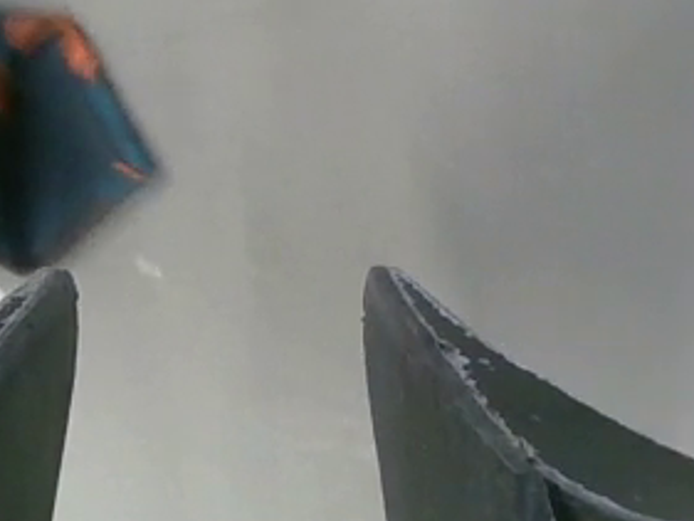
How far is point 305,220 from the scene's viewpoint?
0.243 m

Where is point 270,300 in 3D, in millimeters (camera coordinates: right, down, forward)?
(-20, 10, 251)

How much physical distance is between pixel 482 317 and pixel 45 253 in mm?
132

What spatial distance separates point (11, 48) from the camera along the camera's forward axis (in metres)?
0.271

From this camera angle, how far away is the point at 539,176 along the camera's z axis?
0.700ft

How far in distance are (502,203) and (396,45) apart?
0.145 feet

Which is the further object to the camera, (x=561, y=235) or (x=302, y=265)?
(x=302, y=265)

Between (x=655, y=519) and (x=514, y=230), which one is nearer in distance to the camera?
(x=655, y=519)

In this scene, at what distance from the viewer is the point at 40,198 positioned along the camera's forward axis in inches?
10.89

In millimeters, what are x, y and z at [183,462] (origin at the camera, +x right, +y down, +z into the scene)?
(-45, 56, 271)

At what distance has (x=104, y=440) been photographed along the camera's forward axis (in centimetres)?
28.5

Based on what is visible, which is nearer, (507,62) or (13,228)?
(507,62)

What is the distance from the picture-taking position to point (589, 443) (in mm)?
88

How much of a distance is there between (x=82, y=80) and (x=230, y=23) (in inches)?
1.98

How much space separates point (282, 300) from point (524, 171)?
0.071 meters

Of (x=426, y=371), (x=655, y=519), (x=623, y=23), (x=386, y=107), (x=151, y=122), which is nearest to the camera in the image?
(x=655, y=519)

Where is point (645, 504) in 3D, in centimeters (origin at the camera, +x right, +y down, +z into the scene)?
(2.0, 1.6, 7.0)

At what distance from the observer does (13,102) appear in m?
0.273

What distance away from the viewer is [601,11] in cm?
20.2

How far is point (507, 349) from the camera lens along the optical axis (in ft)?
0.728

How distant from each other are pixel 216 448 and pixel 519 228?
0.105 meters

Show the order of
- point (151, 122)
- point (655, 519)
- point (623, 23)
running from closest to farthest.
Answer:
1. point (655, 519)
2. point (623, 23)
3. point (151, 122)
